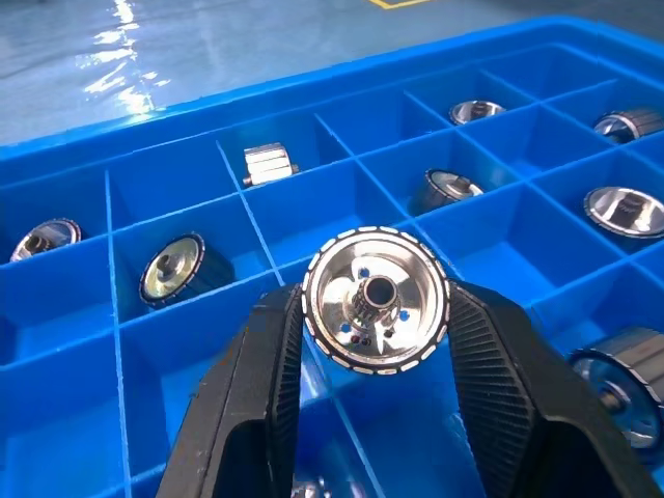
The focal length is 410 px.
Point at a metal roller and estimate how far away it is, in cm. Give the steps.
Pixel: (377, 285)
Opposite edges: (303, 300), (448, 300)
Size in the image = 448 - 303 = 145 px
True size: about 3.4 cm
Distance from the camera = focal length * true size / size in the image = 410 * 3.4 / 145 = 9.6 cm
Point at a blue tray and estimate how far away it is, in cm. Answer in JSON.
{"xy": [63, 446], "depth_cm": 14.7}
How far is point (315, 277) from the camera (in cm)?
9.9
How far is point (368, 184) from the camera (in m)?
0.191
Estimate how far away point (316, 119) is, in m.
0.222
